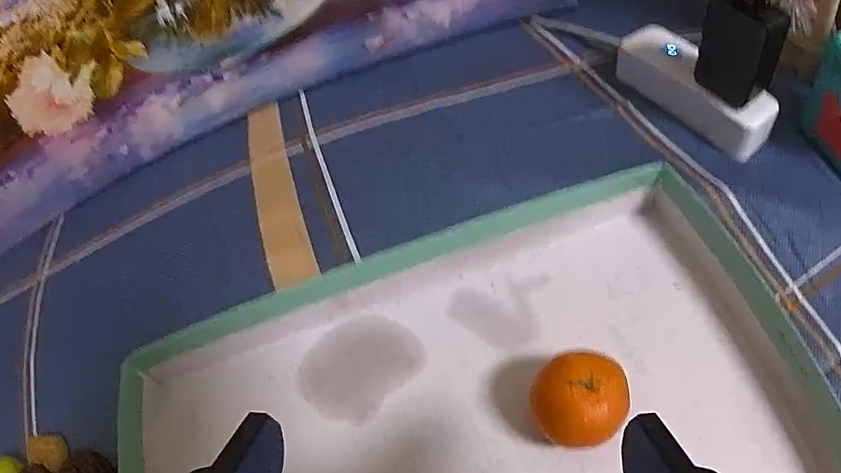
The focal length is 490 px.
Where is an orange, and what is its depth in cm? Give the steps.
Position in the image: (578, 389)
Edge pixels: (579, 351), (579, 446)
Span in the image = 446 - 351 = 95 px
Physical span ~ 3.6 cm
Depth = focal length * physical span / span in the image = 490 * 3.6 / 95 = 18.6 cm
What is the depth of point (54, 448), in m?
0.197
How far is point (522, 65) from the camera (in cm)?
33.6
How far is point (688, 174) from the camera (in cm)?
26.2
